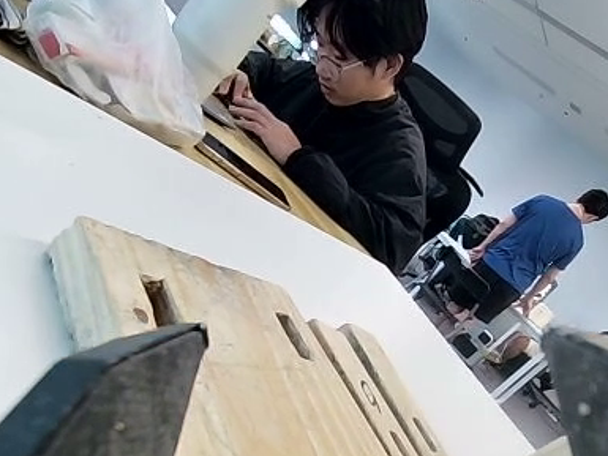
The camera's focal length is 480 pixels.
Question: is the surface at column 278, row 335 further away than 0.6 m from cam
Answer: nope

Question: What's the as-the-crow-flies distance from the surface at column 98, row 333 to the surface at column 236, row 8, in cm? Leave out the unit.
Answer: 54.1

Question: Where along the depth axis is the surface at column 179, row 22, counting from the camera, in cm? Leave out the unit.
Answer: 64.9

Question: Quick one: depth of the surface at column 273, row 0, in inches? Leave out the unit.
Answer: 25.2

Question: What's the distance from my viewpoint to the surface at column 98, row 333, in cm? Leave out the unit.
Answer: 18.1

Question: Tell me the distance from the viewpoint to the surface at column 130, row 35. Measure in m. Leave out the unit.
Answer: 0.481

